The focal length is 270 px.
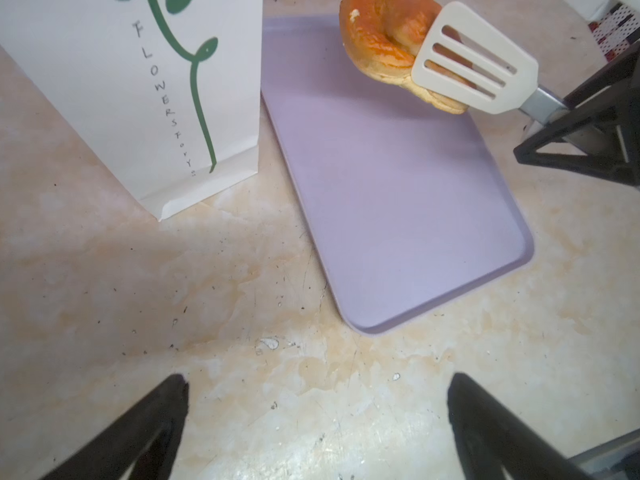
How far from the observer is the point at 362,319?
0.268 m

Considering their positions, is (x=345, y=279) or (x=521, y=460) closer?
(x=521, y=460)

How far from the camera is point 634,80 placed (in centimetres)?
15.7

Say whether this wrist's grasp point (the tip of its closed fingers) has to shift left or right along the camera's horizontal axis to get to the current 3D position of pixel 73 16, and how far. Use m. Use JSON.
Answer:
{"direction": "left", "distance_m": 0.092}

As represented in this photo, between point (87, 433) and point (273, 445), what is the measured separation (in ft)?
0.454

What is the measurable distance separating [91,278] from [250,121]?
0.183 metres

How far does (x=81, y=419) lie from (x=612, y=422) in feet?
1.691

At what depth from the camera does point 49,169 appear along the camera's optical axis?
0.797 ft

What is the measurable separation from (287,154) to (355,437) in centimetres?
26.6

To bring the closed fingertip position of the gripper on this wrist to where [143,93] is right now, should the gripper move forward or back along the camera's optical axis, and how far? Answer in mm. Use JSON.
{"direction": "forward", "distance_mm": 46}

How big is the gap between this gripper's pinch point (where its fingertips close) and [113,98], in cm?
16.0

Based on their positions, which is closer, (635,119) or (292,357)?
(635,119)

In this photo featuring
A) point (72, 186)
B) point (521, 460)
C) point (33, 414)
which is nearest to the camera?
point (521, 460)

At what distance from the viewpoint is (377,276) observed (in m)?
0.284

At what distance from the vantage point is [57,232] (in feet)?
0.756

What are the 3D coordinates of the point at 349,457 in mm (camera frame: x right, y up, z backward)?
(25, -175, -234)

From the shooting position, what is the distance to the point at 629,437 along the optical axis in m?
0.302

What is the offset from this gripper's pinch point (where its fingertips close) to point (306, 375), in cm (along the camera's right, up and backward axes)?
(-1.1, -6.4, -15.0)

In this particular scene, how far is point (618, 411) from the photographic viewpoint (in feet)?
1.011

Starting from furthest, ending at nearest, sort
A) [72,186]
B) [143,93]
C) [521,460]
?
[72,186], [143,93], [521,460]

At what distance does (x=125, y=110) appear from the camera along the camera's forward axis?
14.2cm

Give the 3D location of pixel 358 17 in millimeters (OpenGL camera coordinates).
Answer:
(33, 178, -229)

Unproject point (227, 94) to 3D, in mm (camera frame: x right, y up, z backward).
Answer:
(-61, 89, -174)

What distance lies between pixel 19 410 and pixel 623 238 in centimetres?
69.0

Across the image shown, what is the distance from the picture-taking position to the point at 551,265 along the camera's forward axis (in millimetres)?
346

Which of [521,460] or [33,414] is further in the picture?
[33,414]

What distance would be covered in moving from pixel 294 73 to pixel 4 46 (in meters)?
0.278
